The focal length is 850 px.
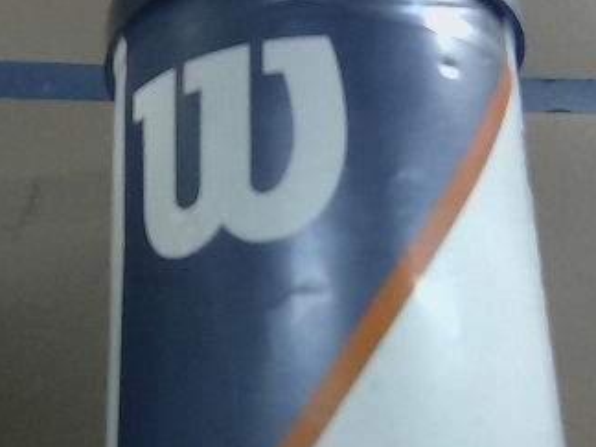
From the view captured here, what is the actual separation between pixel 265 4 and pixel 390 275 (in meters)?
0.04

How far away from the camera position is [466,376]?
4.38 inches

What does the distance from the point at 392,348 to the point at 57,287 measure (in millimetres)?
112

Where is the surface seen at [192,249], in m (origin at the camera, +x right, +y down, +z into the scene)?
(-0.014, 0.004, 0.116)

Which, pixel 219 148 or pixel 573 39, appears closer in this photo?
pixel 219 148

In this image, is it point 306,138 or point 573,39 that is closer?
point 306,138

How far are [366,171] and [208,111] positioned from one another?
0.02 meters

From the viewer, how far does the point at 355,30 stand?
0.12m

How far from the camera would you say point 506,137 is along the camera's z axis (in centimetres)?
12.7

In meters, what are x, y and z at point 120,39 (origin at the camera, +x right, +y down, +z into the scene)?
(-0.029, -0.029, 0.137)

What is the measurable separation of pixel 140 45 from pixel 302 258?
0.04 metres

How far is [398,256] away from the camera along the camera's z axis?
113 millimetres

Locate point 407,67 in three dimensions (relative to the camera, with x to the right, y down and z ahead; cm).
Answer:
(1.5, -2.2, 12.0)

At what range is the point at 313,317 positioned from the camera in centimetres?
11.0

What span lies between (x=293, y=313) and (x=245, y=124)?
0.089ft

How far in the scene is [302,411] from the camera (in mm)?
107

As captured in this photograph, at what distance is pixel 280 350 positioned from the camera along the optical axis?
0.11 metres

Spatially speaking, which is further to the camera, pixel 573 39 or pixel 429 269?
pixel 573 39

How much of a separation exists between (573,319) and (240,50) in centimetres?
13.5

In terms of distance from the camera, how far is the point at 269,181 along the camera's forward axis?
0.12m

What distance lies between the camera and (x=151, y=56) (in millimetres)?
128
